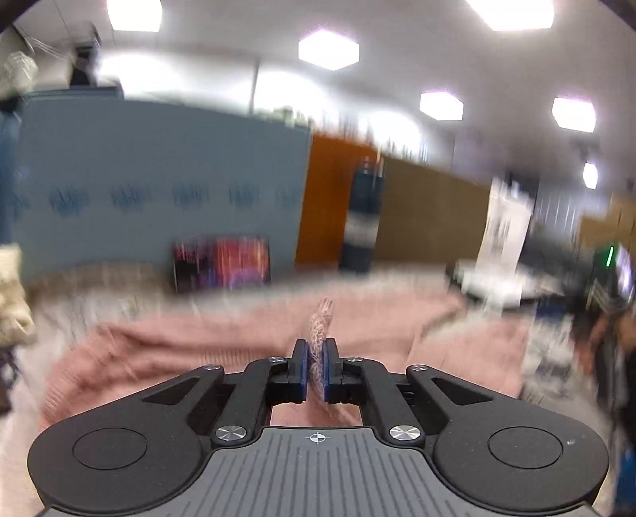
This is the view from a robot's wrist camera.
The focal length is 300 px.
Operator: closest to cam between the surface at column 147, row 84 and the surface at column 538, row 211?
Robot: the surface at column 147, row 84
Operator: Do you think the surface at column 157, row 86 or the surface at column 550, row 177 is closer to the camera?
Robot: the surface at column 157, row 86
Operator: Distance of the surface at column 478, row 156 from the lens?
Robot: 5.33 metres
Operator: distance from camera to the surface at column 129, row 339?
Robot: 0.21 metres
Operator: How much is the distance from the surface at column 550, row 177 to the surface at column 478, row 156?
Robot: 1.78 metres
Operator: Let me know the depth of the surface at column 200, row 134.
Robot: 0.36 metres
Operator: What is the direct line distance between the surface at column 157, row 86 and the surface at column 129, row 339?
Robot: 4.05 metres
